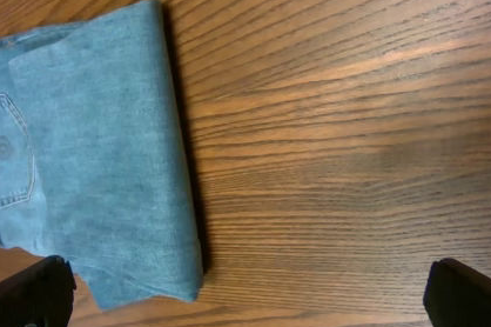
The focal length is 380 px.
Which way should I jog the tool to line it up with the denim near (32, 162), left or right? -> left
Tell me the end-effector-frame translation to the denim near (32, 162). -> left by 211 mm, down by 102 mm, forward by 249 mm
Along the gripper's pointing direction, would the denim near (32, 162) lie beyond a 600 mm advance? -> no
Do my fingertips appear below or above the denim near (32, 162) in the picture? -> below
